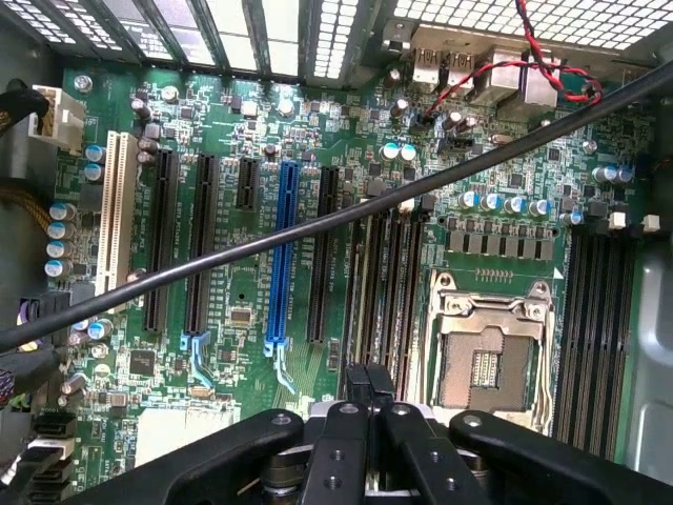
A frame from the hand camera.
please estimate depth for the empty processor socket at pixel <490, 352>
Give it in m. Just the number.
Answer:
0.227
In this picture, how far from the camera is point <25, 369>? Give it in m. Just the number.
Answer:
0.144
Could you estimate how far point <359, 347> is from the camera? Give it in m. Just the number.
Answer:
0.220
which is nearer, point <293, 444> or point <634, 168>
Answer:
point <293, 444>
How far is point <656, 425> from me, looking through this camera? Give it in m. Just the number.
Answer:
0.223
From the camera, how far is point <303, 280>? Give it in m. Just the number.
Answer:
0.218
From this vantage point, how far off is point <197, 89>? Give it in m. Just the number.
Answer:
0.210
